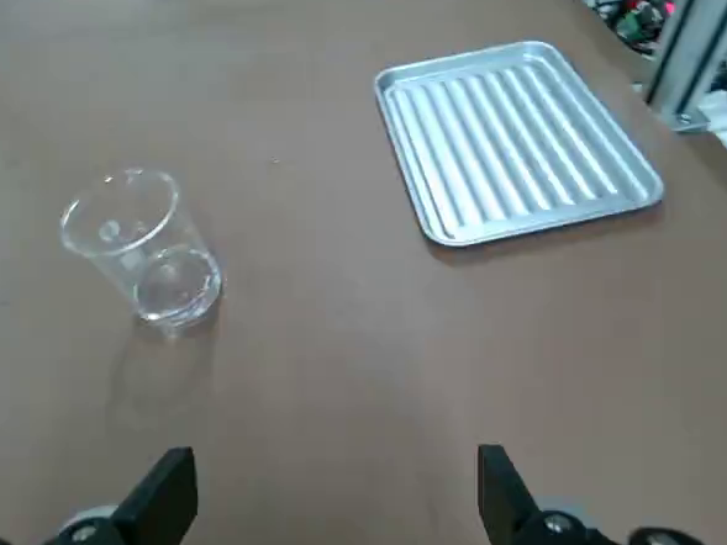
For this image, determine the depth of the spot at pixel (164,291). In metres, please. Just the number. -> 0.389
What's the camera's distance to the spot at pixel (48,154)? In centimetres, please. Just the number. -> 53.0
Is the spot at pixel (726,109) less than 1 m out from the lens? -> yes
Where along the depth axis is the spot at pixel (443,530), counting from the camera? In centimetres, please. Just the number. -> 26.8
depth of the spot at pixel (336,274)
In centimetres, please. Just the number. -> 38.4
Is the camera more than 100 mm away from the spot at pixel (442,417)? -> yes
